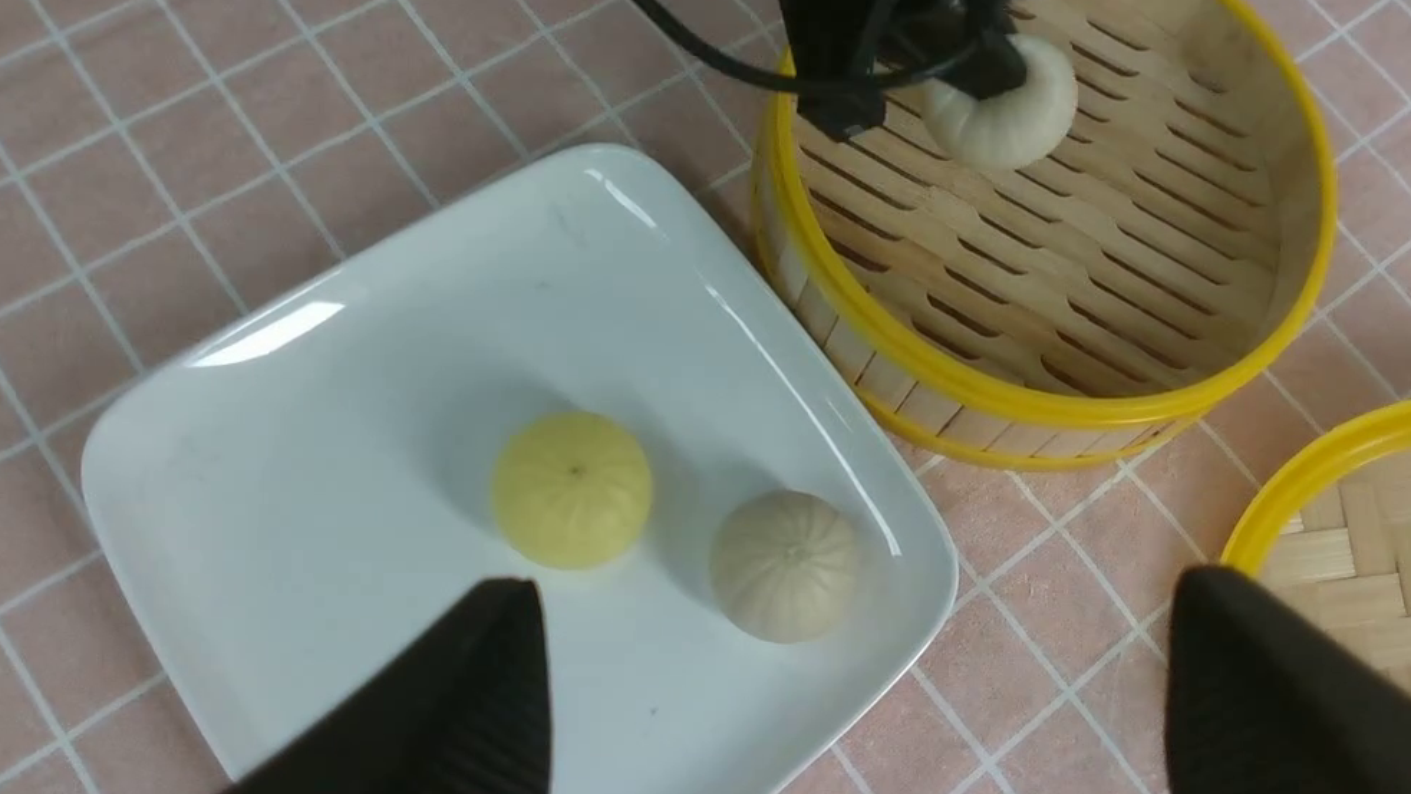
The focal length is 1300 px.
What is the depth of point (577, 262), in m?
0.511
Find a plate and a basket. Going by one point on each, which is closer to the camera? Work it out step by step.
Plate: at (292, 457), depth ≈ 46.4 cm
Basket: at (1038, 306), depth ≈ 51.3 cm
Comparison: 46.4 < 51.3
Answer: plate
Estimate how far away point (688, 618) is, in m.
0.463
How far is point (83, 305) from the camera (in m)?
0.480
